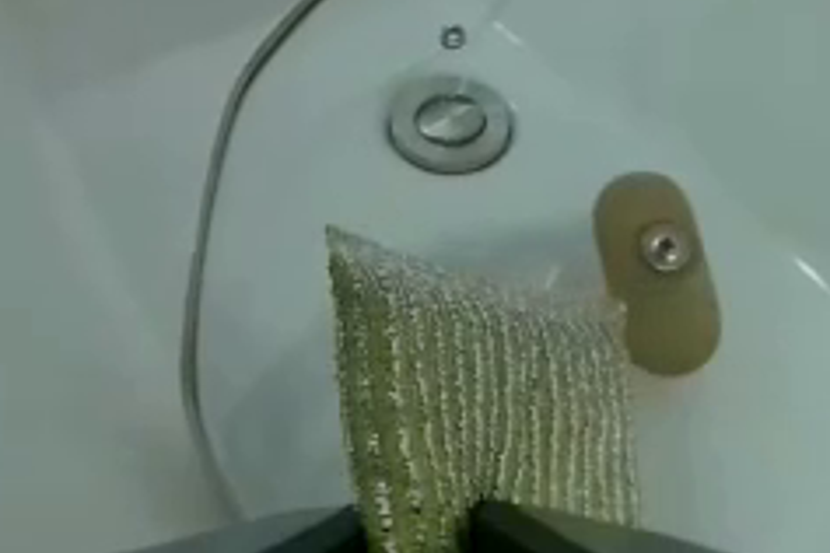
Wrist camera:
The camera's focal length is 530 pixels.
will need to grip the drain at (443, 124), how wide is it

6.4 cm

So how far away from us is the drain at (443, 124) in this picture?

26.2 cm

